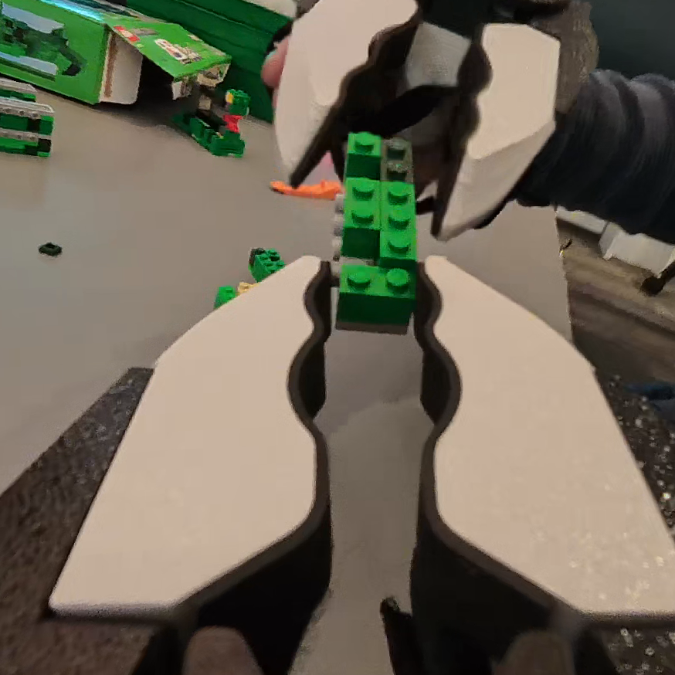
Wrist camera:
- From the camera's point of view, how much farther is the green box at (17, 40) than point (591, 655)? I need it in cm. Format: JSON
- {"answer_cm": 51.2}
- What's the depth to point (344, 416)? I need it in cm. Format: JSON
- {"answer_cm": 28.7}
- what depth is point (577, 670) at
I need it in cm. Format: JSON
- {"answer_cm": 6.4}
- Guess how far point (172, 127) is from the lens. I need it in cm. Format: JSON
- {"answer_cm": 63.3}
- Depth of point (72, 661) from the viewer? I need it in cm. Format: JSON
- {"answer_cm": 6.2}
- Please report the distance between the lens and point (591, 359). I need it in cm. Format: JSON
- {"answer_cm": 221.1}
